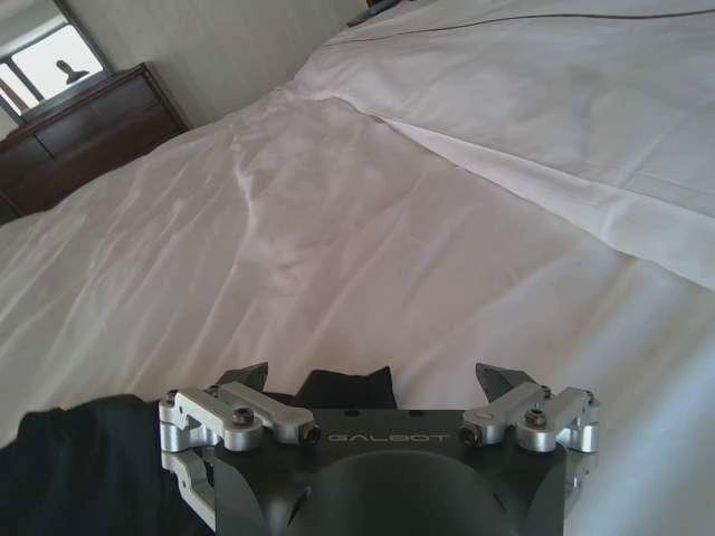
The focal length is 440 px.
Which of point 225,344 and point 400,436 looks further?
point 225,344

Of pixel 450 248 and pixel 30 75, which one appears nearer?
pixel 450 248

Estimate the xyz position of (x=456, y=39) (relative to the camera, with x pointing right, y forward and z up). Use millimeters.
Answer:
(141, 586, 314)

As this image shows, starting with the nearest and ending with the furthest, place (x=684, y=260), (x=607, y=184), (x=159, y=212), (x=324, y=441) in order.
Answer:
(x=324, y=441)
(x=684, y=260)
(x=607, y=184)
(x=159, y=212)

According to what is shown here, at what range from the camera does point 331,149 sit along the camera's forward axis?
61.5 centimetres

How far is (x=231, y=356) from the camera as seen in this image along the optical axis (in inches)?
14.27

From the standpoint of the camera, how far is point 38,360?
500 mm

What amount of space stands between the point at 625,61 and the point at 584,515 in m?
0.33

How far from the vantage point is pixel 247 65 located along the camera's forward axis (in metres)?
3.07

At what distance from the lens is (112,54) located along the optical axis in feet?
9.18

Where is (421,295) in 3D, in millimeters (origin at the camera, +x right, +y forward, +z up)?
(48, 305, -16)

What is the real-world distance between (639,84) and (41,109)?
341.7 centimetres

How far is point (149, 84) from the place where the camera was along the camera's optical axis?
2529mm

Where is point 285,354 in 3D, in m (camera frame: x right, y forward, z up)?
(-0.050, 0.328, -0.062)

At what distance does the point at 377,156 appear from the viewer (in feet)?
1.75

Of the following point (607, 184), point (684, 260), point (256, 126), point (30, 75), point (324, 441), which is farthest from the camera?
point (30, 75)

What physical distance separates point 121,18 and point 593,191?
3.33m

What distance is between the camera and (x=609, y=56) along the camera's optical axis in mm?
358

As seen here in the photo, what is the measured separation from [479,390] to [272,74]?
10.948ft

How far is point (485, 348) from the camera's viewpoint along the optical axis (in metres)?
0.25

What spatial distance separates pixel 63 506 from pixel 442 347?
27.8 centimetres

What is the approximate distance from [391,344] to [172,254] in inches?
15.54

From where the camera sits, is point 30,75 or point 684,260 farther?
point 30,75
